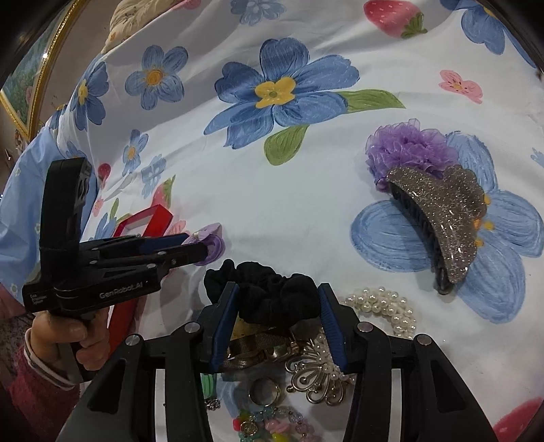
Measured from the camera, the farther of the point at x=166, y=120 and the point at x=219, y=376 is the point at x=166, y=120.
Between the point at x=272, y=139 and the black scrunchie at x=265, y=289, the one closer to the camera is the black scrunchie at x=265, y=289.
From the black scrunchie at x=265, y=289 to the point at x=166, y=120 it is 48.4 cm.
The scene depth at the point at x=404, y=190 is 11.8 cm.
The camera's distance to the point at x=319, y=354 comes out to 10.9 cm.
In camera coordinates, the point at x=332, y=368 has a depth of 10.1 cm.
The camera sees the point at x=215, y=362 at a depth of 6.3 cm.
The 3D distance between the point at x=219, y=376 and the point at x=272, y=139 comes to 25.4 cm.
